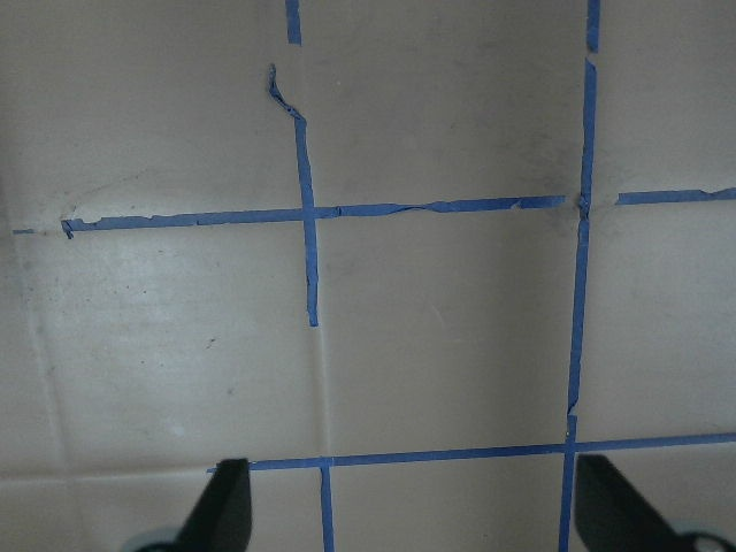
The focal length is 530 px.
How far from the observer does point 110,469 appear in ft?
1.667

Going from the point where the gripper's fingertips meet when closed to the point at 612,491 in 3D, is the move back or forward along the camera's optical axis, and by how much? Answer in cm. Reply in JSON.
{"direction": "back", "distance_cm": 3.6}

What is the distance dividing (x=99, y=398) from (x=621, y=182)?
1.665 feet

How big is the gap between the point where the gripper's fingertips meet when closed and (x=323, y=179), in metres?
0.325

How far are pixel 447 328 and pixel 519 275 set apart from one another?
0.080 meters

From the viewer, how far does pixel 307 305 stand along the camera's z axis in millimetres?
476

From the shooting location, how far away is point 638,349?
0.499 meters

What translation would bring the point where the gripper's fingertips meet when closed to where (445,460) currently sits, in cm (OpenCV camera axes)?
(5.8, 12.4, 36.1)

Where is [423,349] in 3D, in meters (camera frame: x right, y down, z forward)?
(0.045, 0.071, 0.490)

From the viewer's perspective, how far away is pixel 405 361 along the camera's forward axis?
0.493 meters

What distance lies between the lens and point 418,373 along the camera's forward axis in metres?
0.496

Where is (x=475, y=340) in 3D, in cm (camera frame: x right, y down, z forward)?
(9.3, 6.3, 49.1)

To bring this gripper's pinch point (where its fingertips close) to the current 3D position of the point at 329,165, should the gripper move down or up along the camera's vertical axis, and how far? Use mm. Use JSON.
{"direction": "up", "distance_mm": 150}

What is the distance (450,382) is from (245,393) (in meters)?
0.191

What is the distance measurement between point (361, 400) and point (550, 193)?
0.254m

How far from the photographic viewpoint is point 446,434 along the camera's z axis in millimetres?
513

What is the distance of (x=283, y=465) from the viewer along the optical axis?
514 mm

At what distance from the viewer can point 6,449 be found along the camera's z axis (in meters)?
0.498

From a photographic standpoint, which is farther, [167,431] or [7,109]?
[167,431]

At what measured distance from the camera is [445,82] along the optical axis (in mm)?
434

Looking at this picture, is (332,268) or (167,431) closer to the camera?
(332,268)

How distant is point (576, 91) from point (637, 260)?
160mm

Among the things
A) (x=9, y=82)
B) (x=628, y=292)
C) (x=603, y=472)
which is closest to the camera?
(x=603, y=472)

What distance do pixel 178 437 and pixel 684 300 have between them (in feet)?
1.605

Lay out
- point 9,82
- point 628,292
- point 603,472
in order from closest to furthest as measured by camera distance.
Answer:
point 603,472
point 9,82
point 628,292

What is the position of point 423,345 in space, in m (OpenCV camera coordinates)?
(0.045, 0.067, 0.490)

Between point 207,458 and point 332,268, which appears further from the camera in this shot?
point 207,458
